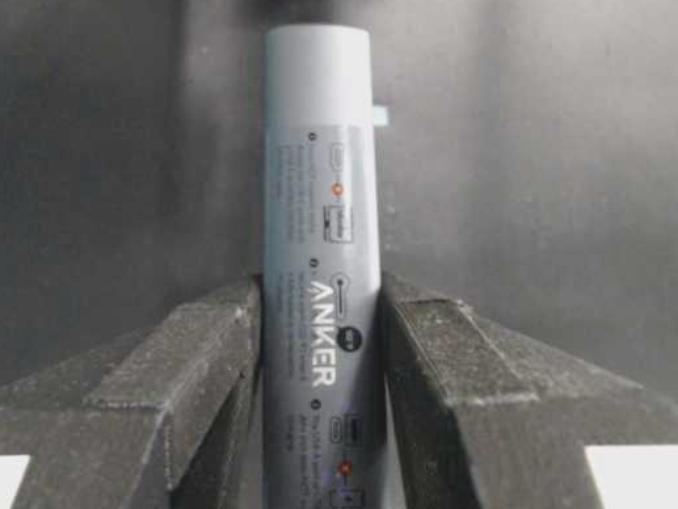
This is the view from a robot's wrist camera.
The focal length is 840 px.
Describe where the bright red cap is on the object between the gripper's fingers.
The object's end cap is white, not bright red.
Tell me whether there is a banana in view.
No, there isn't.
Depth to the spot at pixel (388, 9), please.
roughly 222 mm
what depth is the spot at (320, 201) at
roughly 150 mm
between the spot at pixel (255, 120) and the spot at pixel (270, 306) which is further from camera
the spot at pixel (255, 120)
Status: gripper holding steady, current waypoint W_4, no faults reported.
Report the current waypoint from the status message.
The current waypoint is W_4.
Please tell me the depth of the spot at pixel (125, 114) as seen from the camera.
roughly 208 mm
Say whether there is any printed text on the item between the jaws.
Yes, there is.
